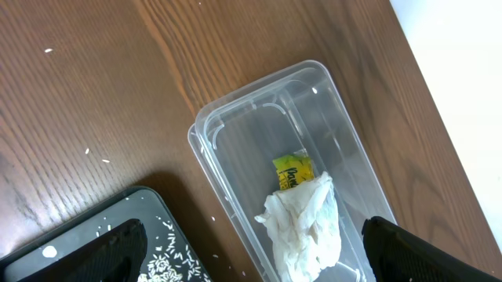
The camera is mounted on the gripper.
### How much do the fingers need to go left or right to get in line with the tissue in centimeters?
It comes to 5.6 cm to the right.

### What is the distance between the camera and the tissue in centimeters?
Its depth is about 29.7 cm.

